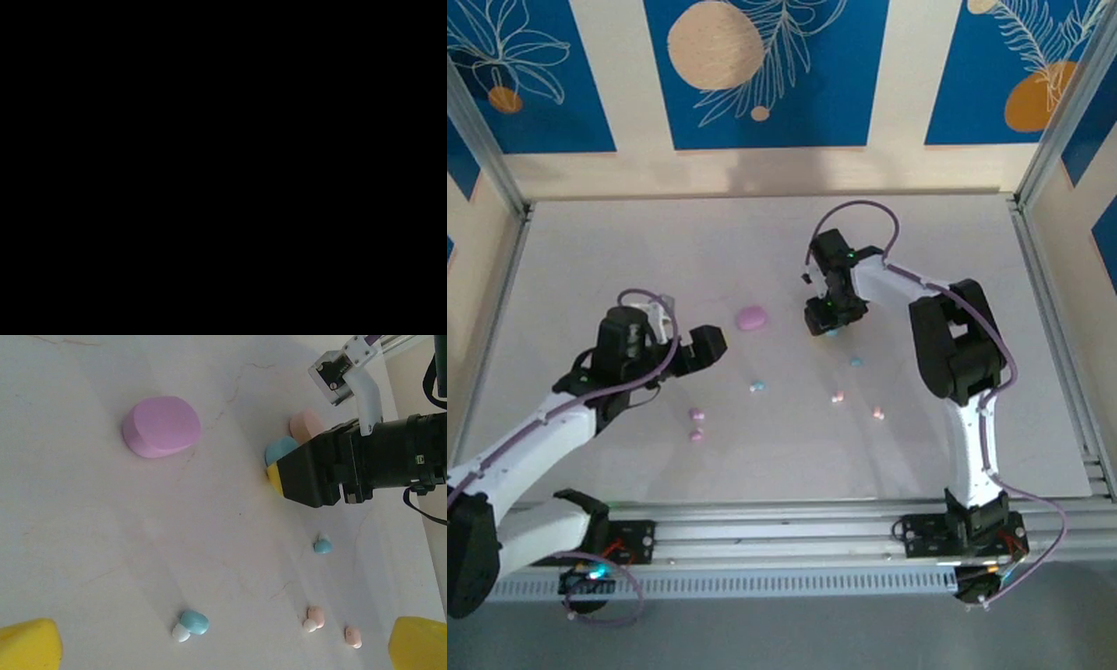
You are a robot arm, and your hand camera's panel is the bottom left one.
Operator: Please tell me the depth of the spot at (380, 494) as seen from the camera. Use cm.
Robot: 52.9
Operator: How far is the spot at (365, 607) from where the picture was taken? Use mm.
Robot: 414
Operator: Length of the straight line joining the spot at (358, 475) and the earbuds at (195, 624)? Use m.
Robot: 0.173
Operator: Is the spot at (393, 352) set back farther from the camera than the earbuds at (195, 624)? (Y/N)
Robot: Y.
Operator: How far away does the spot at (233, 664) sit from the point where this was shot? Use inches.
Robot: 10.1
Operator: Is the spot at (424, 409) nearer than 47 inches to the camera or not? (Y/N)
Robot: Y.
